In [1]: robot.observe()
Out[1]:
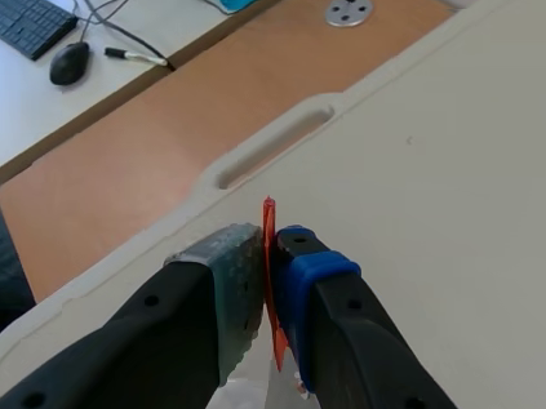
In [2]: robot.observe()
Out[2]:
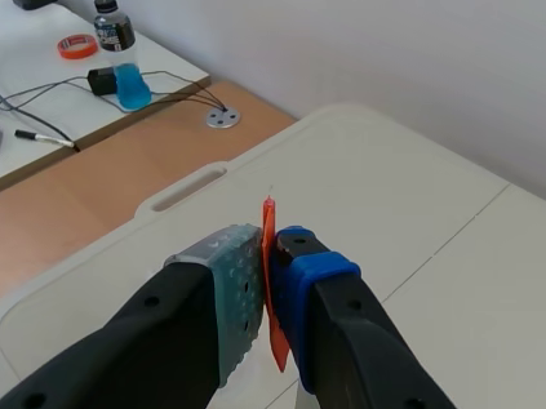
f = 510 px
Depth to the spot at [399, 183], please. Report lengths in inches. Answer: 23.2
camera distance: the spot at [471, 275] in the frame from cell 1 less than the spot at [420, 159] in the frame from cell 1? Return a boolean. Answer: True
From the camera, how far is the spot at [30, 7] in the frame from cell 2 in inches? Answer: 59.1
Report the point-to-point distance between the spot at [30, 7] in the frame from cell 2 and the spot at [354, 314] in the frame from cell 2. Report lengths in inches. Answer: 65.9
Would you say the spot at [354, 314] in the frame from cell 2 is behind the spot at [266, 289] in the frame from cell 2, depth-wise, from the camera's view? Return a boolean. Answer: False
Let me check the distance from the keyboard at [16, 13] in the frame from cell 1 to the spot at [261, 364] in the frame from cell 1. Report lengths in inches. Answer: 40.4
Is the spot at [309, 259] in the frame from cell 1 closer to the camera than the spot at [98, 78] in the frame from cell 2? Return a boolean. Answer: True
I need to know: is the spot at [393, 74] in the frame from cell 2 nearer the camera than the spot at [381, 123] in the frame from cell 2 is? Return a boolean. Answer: False
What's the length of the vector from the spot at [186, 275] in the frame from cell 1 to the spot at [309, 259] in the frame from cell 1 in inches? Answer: 1.0
